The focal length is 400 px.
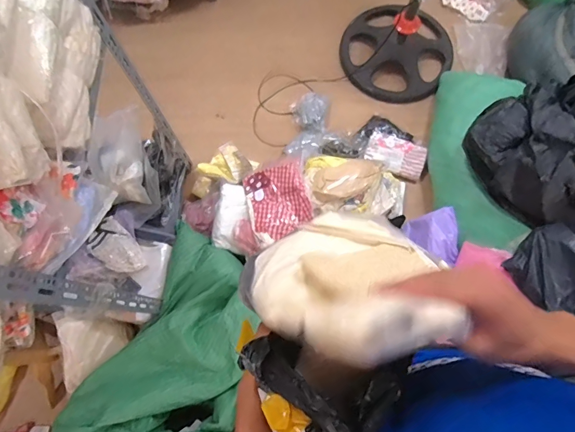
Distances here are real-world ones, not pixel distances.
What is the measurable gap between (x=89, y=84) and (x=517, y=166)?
3.677ft

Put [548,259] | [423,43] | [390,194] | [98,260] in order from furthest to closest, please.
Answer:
1. [423,43]
2. [390,194]
3. [98,260]
4. [548,259]

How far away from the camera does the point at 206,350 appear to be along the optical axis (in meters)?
1.180

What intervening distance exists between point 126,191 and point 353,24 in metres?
1.101

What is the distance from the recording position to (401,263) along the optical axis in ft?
1.463

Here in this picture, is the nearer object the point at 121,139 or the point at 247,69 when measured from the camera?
the point at 121,139

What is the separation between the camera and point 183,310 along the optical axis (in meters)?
1.209

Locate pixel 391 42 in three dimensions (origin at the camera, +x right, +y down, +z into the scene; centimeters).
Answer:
(42.0, -69.7, 160.6)

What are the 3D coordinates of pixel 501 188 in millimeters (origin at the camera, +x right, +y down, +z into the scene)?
(645, -84, 1198)

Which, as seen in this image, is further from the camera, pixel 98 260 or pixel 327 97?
pixel 327 97

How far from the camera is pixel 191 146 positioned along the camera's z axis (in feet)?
5.205

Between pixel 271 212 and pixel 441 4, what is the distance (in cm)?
124.2

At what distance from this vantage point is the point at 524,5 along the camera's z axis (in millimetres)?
1707

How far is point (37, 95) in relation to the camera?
0.627 m

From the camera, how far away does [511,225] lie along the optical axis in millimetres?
1235

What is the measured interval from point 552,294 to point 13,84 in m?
1.313

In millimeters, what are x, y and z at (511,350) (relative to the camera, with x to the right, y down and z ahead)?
(189, 114, 337)

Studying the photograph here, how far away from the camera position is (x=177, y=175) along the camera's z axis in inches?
56.76

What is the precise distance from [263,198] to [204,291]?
0.352 metres

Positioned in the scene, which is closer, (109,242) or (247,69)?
(109,242)

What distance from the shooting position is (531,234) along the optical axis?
3.890 ft

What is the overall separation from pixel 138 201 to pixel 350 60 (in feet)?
3.344

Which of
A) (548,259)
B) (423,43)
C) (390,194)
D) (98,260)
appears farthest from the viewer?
(423,43)
